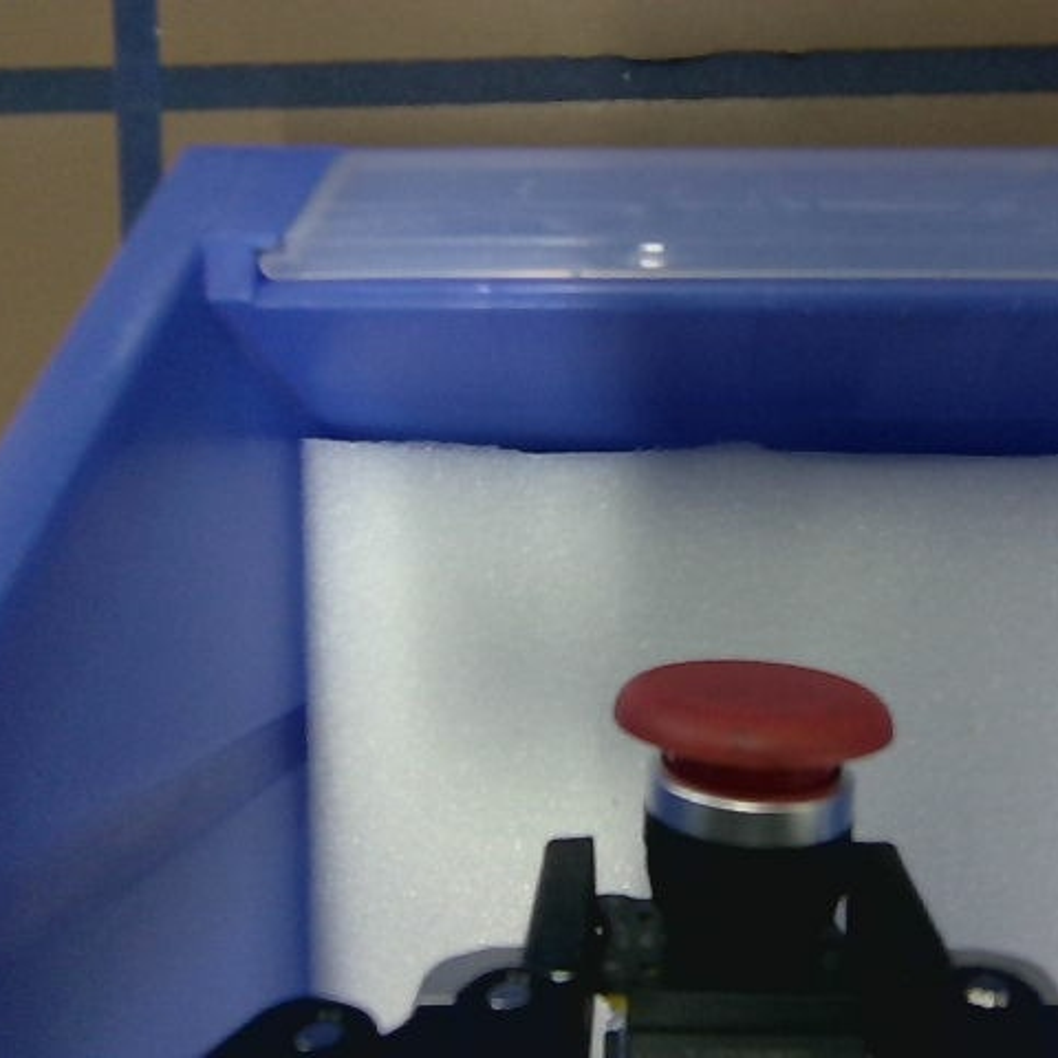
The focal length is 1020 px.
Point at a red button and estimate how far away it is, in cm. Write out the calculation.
Pixel: (746, 728)
Opposite edges: (624, 729), (891, 729)
Size in pixels = 891 − 624 = 267 px
True size ≈ 3.5 cm
Depth = focal length × true size / size in pixels = 1020 × 3.5 / 267 = 13.4 cm
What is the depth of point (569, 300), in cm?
16.3
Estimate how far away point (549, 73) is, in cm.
22.1
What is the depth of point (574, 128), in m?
0.222
